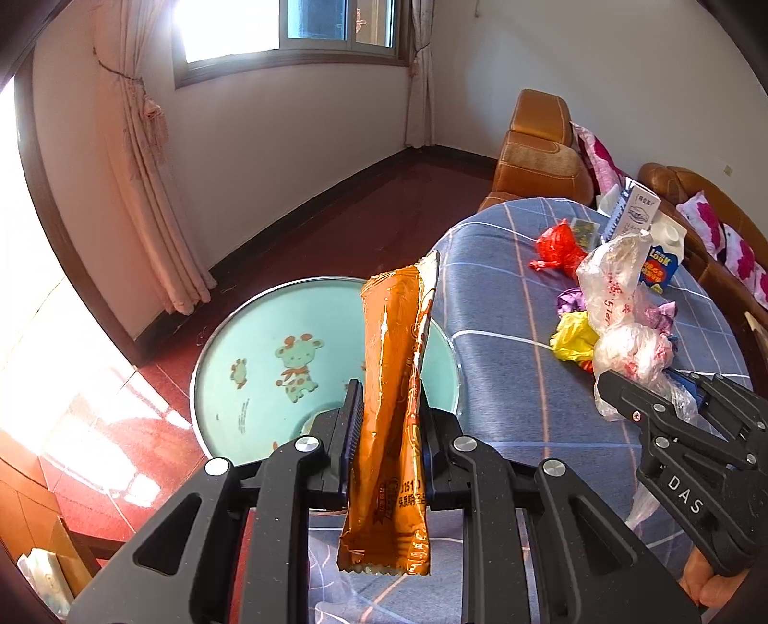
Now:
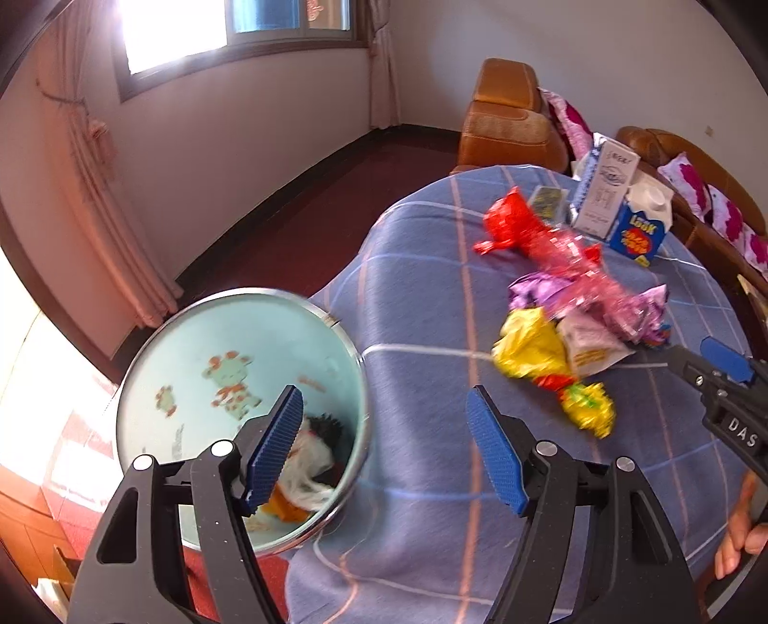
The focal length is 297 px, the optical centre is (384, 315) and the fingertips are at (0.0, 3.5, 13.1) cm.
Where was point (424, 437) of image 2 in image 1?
[507, 399]
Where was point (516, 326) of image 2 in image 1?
[569, 323]
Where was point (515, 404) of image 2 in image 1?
[567, 382]
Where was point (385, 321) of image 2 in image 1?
[469, 313]
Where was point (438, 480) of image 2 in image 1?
[519, 431]
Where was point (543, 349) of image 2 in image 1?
[587, 342]
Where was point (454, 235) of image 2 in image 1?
[512, 253]
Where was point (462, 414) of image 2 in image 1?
[533, 384]
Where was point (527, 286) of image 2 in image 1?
[573, 297]
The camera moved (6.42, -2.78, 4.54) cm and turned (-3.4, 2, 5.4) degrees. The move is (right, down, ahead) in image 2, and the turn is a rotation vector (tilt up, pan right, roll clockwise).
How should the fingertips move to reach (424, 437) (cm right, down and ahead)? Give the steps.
Match in image 1: (507, 399)
Lens distortion: too large to triangulate
Depth ≈ 15.6 cm
Right of the camera ≈ 2.2 cm
Down from the camera ≈ 6.8 cm
From the fingertips = (right, down, depth) - fingertips = (2.2, 6.8, 15.6) - (0.0, 3.5, 13.1) = (2.2, 3.3, 2.5) cm
Between the fingers? no
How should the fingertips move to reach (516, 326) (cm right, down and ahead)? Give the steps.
Match in image 1: (569, 323)
Lens distortion: too large to triangulate
Depth ≈ 17.6 cm
Right of the camera ≈ 8.4 cm
Down from the camera ≈ 0.7 cm
From the fingertips = (right, down, depth) - fingertips = (8.4, 0.7, 17.6) - (0.0, 3.5, 13.1) = (8.4, -2.8, 4.5) cm
Between the fingers? no
